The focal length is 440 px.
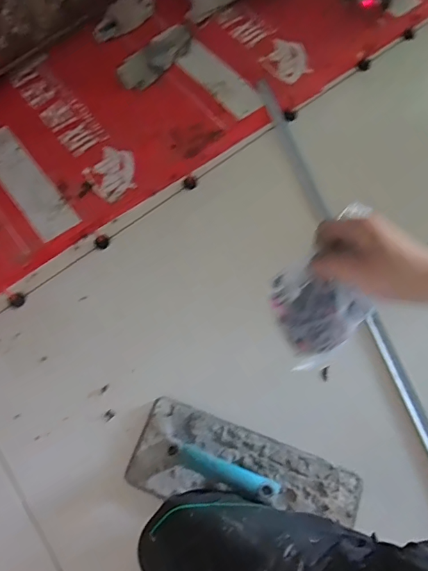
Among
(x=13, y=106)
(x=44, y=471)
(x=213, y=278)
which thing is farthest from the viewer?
(x=13, y=106)

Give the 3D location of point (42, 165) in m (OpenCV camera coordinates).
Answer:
(-0.371, -0.259, 0.952)

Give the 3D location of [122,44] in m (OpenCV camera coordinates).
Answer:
(-0.225, -0.594, 1.090)

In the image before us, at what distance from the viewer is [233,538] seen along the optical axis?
515 millimetres

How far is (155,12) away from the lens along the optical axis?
3.624 feet

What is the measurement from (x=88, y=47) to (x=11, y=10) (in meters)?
0.192

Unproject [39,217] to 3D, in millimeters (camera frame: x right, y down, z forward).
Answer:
(-357, -138, 902)

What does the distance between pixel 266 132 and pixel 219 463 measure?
630mm

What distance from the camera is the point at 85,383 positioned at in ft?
2.516

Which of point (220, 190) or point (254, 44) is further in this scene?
point (254, 44)

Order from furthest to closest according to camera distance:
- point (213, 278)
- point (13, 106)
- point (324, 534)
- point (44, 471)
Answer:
1. point (13, 106)
2. point (213, 278)
3. point (44, 471)
4. point (324, 534)

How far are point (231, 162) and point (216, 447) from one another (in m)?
0.550

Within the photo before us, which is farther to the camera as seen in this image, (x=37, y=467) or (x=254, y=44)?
(x=254, y=44)

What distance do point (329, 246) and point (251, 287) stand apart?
40.4cm

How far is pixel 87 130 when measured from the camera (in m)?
0.987

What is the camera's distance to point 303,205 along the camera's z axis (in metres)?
0.899

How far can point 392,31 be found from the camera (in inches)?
41.53

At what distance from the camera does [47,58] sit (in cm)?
107.2

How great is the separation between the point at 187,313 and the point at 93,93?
609 mm

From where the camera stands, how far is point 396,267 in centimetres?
39.5

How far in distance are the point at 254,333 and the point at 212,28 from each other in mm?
777

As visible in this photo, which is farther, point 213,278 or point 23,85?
point 23,85

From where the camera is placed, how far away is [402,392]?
2.381ft
